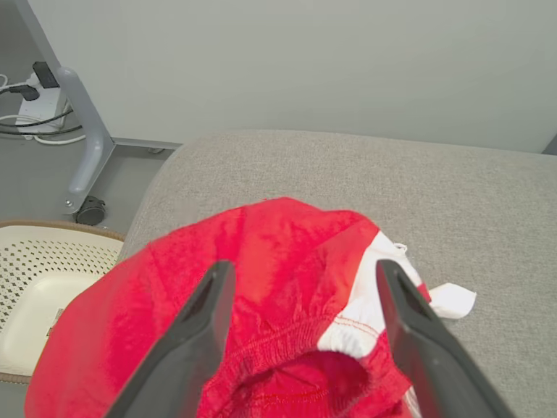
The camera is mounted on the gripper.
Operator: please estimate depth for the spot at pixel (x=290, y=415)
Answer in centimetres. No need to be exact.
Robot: 17cm
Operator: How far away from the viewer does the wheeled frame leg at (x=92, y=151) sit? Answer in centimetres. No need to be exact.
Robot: 78cm
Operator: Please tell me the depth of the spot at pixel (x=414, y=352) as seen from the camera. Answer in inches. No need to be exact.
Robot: 3in
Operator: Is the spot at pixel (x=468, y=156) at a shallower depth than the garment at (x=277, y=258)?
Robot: No
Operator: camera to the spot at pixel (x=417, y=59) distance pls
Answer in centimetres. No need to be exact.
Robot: 57cm
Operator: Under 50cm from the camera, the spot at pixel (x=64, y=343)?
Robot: Yes
